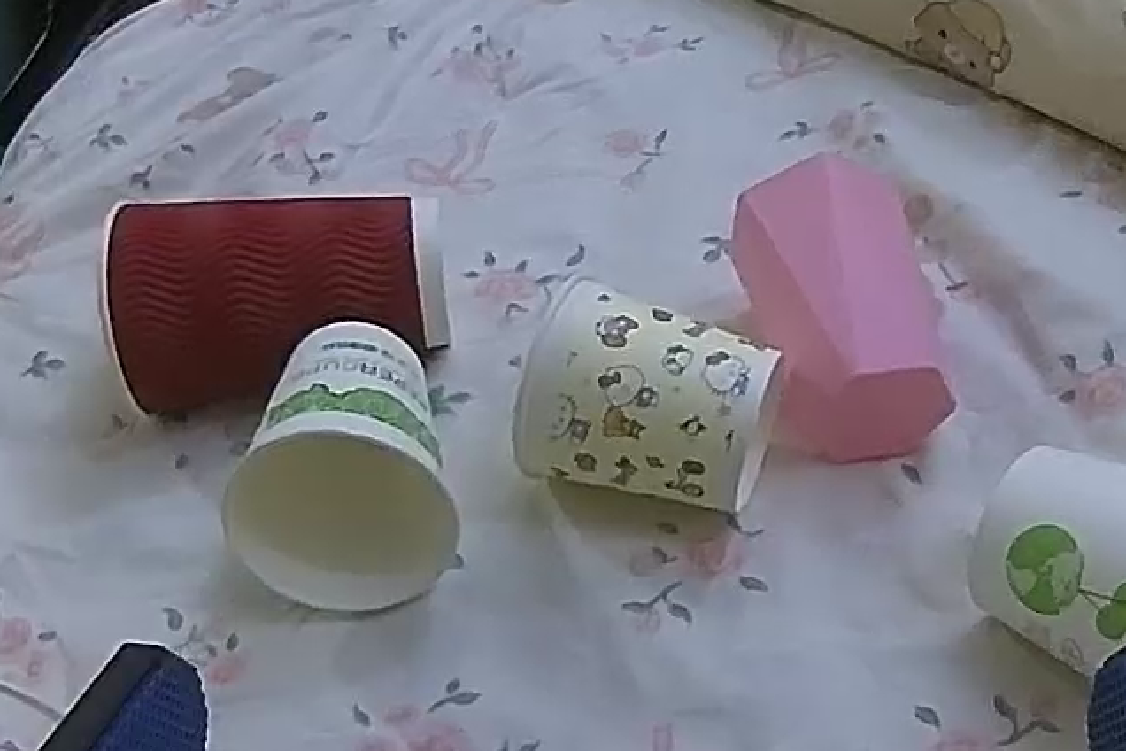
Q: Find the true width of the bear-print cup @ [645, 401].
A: 7.4 cm.
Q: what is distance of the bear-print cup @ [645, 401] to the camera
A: 32.3 cm.
